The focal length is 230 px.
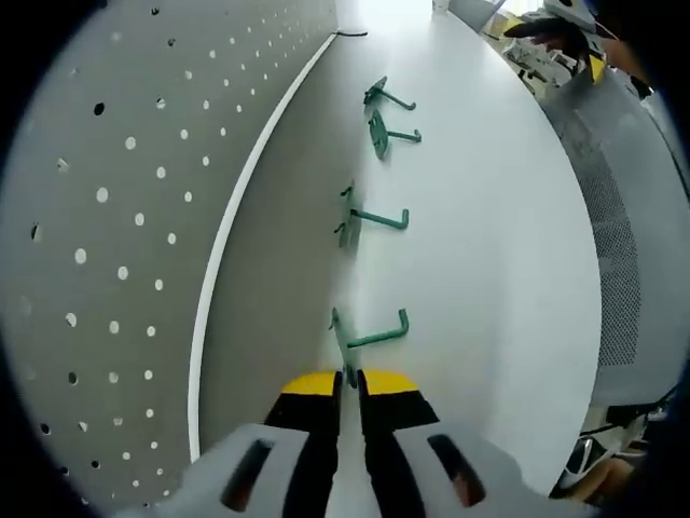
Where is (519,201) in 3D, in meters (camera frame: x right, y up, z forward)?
(0.144, 0.053, 0.148)

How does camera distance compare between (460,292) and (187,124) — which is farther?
(460,292)

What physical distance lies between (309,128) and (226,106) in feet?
0.27

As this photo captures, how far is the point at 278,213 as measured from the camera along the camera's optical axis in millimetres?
152

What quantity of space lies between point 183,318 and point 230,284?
0.04 meters

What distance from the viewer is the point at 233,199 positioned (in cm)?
15.1

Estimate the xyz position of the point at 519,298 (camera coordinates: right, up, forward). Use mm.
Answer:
(121, -24, 127)

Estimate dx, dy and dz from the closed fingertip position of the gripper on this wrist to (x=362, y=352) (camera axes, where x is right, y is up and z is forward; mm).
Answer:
(11, -1, 1)

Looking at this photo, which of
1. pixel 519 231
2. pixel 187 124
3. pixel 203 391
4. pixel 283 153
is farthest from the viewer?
pixel 283 153

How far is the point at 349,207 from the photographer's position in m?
0.15

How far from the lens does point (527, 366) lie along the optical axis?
114 millimetres

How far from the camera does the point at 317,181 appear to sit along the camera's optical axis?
157mm

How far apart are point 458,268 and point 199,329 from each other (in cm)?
17.8

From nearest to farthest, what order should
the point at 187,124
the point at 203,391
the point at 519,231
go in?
the point at 187,124
the point at 203,391
the point at 519,231

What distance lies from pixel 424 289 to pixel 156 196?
15.9 cm

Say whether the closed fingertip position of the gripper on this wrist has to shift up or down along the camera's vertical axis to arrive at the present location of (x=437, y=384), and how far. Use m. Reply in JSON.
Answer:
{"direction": "down", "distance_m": 0.023}

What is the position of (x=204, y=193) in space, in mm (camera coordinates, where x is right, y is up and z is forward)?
(-90, 44, 117)

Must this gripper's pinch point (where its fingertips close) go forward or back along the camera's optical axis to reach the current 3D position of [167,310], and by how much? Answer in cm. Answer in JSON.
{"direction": "back", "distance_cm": 2.7}

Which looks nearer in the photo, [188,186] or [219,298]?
[188,186]

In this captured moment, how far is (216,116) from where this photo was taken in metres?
0.10

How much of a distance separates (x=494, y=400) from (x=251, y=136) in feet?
0.88

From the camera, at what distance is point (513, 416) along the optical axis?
104mm

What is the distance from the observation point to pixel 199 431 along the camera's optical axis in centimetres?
11.0

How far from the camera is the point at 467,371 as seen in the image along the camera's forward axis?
0.387ft

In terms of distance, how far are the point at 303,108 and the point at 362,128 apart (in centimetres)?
6.9

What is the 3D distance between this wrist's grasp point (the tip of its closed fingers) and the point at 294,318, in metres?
0.04
